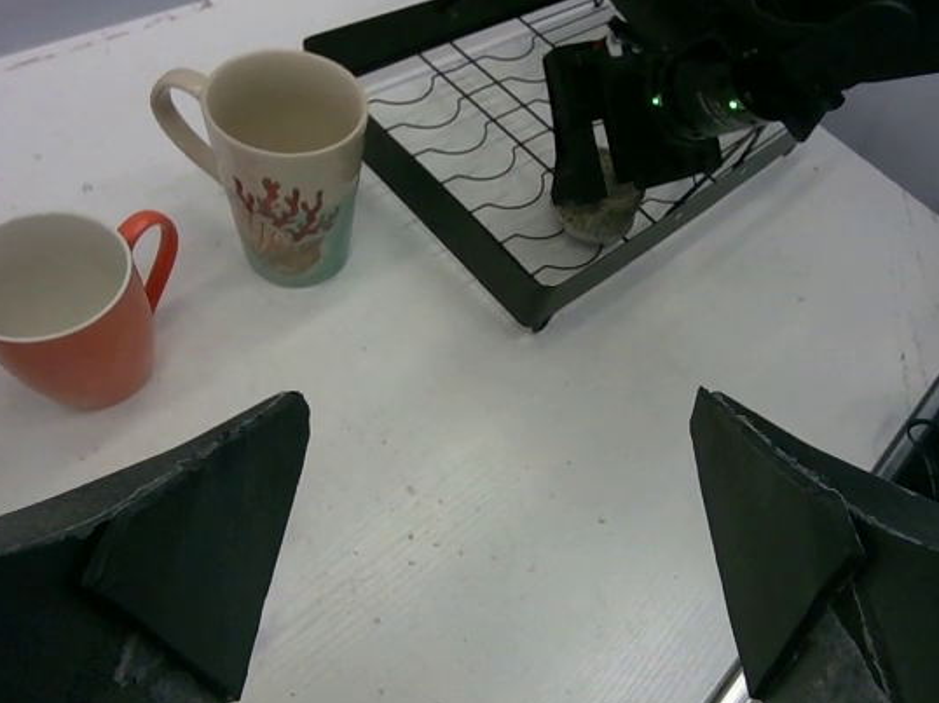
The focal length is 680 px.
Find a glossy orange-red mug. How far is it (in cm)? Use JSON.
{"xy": [58, 313], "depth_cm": 38.5}
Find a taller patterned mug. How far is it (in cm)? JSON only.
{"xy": [290, 164], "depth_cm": 37.7}
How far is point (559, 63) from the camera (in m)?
0.428
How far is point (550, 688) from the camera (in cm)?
38.2
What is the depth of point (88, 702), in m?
0.075
